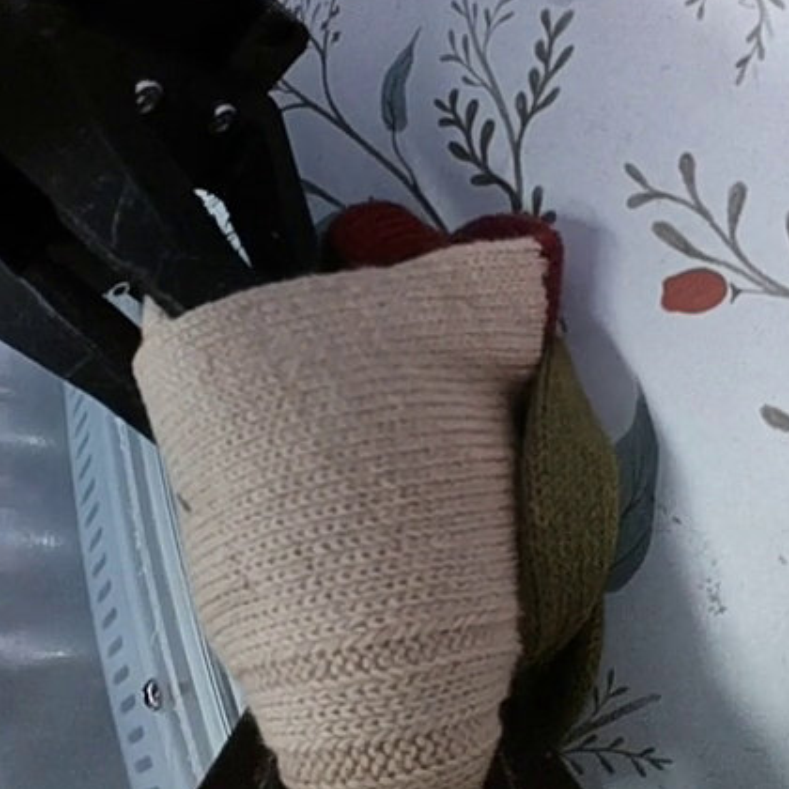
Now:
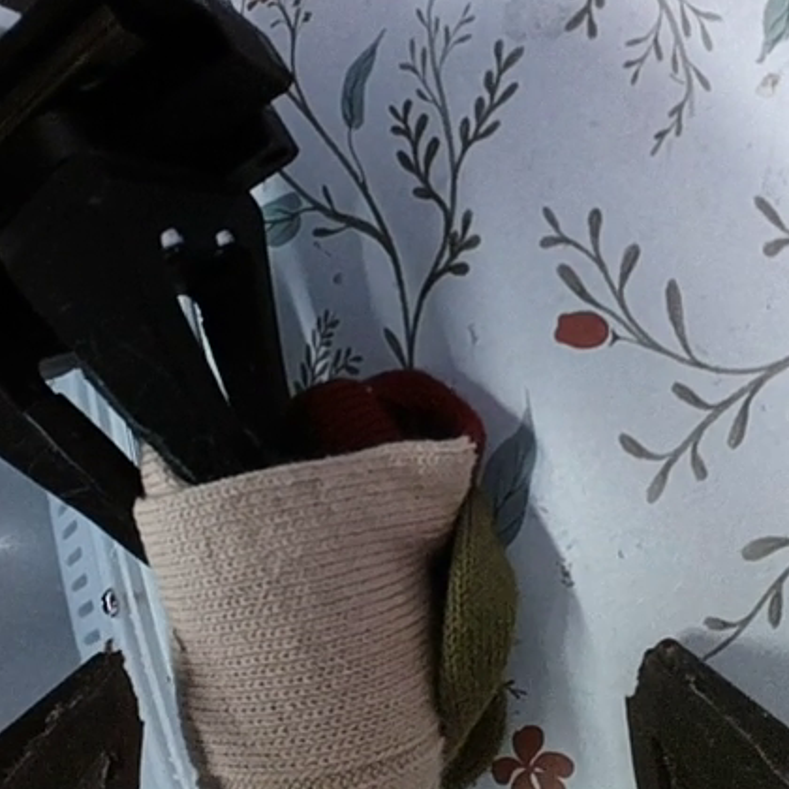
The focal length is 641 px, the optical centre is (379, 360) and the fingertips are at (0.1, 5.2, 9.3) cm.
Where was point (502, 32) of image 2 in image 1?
[547, 1]
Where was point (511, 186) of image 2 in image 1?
[584, 150]
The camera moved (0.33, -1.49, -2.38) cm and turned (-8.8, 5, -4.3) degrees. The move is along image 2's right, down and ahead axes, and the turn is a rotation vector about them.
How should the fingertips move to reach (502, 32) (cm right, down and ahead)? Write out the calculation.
In image 1: (547, 1)
Lens distortion: too large to triangulate
Depth ≈ 12.9 cm
Right of the camera ≈ 2.8 cm
Down from the camera ≈ -7.3 cm
From the fingertips = (right, down, depth) − fingertips = (2.8, -7.3, 12.9) − (0.1, 5.2, 9.3) = (2.7, -12.5, 3.6) cm
Is that point where the fingertips would close? no
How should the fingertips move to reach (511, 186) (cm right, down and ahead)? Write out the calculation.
In image 1: (584, 150)
Lens distortion: noticeable, but triangulation still works here
With the camera's turn undone = (584, 150) rotated by (8.8, -5, 4.3) degrees = (554, 56)
Shift in y = 56 − 186 = -130 px
Pixels from centre = 56 − 360 = -304 px
Depth = (focal length × move down − pixels from centre × move ahead) / shift = (641 × (-1.49) − (-304) × (-2.38)) / (-130) = (-955.09 − 723.52) / (-130) = -1678.61 / (-130) = 12.9 cm
Right of the camera ≈ 2.8 cm
Down from the camera ≈ -3.6 cm
From the fingertips = (right, down, depth) − fingertips = (2.8, -3.6, 12.9) − (0.1, 5.2, 9.3) = (2.7, -8.8, 3.6) cm
Is that point where the fingertips would close? no
